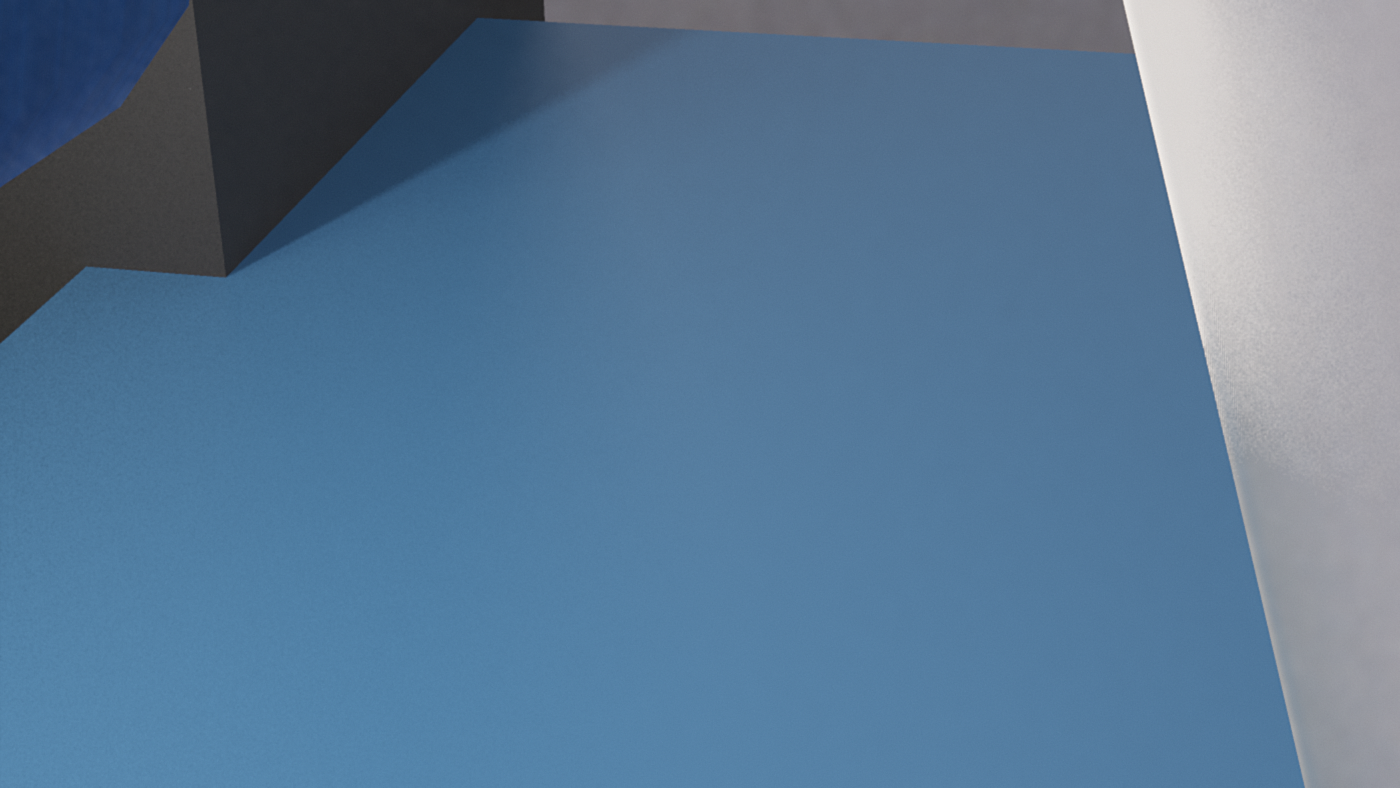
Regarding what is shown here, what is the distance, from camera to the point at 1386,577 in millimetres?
291

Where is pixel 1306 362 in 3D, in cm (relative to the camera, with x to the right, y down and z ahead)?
(7.7, -0.4, 28.2)

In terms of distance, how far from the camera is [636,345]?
3.255 ft

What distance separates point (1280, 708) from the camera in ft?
2.43

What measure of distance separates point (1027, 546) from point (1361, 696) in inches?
21.02

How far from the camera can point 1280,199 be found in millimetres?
273

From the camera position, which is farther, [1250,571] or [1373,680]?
[1250,571]

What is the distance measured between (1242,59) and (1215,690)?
20.31 inches

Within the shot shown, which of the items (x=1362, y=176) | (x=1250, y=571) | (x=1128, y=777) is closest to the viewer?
(x=1362, y=176)

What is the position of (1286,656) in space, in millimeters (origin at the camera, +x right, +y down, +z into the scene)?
(84, 38, 319)

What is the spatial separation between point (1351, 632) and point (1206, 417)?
63.9 cm

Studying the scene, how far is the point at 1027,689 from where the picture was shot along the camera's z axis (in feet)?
2.47

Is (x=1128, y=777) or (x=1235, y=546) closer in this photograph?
(x=1128, y=777)

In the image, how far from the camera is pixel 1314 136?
0.874ft

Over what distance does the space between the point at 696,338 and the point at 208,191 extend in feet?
0.80

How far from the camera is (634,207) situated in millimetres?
1134

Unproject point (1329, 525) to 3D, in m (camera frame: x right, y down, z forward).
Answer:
(0.083, 0.017, 0.292)

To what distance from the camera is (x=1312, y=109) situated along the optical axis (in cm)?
26.5

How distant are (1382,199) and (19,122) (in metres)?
0.16

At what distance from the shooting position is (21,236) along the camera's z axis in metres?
1.08

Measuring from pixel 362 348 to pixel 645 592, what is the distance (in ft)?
0.80

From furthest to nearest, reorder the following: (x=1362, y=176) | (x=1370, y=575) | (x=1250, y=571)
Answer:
(x=1250, y=571)
(x=1370, y=575)
(x=1362, y=176)
